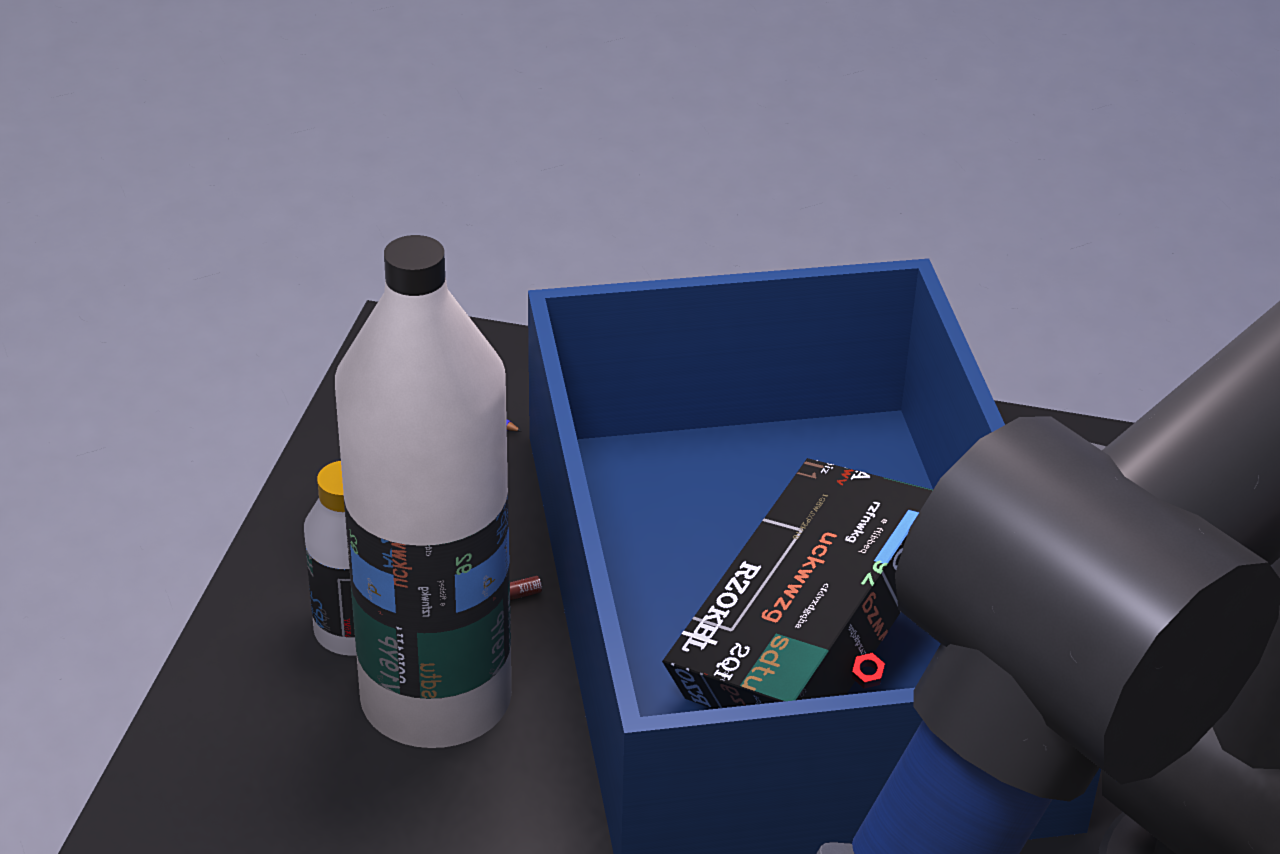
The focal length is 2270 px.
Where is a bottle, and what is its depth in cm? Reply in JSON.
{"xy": [426, 508], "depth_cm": 117.4}
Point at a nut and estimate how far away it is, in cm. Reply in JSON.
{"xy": [871, 662], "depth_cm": 126.9}
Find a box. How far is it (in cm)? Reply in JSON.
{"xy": [801, 593], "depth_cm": 128.8}
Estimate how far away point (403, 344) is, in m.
1.133
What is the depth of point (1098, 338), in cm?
260.8
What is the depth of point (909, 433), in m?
1.510
